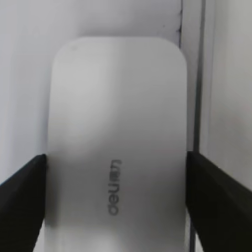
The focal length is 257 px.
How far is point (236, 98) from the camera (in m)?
0.147
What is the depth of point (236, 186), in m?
0.088
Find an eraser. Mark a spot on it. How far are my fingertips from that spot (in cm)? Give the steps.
Where the fingertips would meet: at (116, 170), depth: about 12.1 cm
Eraser: at (118, 121), depth: about 11.0 cm
Forward = object depth - fingertip depth = 11.0 - 12.1 = -1.1 cm
Right of the fingertips: about 0.1 cm
Down from the fingertips: about -2.3 cm
Straight-line distance = sqrt(forward^2 + right^2 + down^2) = sqrt((-1.1)^2 + 0.1^2 + (-2.3)^2) = 2.6 cm
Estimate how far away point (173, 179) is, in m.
0.109
